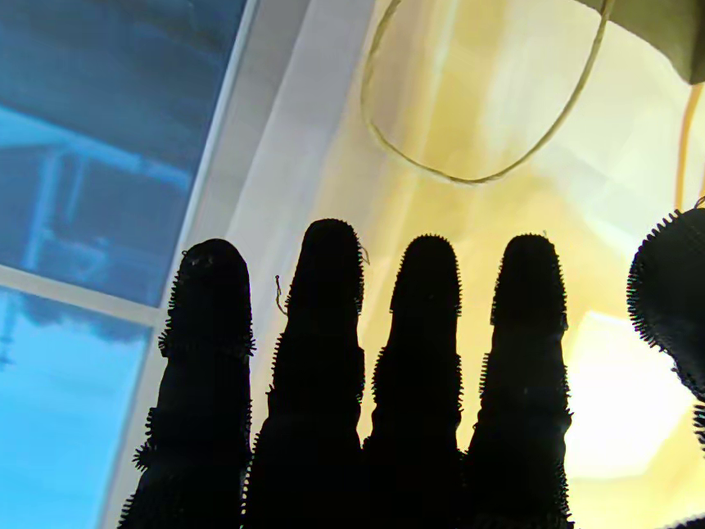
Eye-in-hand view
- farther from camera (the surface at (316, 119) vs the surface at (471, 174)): surface at (471, 174)
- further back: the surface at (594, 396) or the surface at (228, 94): surface at (594, 396)
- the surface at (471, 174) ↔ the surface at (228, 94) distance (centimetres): 16.9
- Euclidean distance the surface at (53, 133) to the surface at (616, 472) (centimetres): 58.6
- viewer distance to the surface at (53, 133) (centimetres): 24.2
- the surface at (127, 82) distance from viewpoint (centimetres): 24.4
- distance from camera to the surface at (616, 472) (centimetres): 47.4
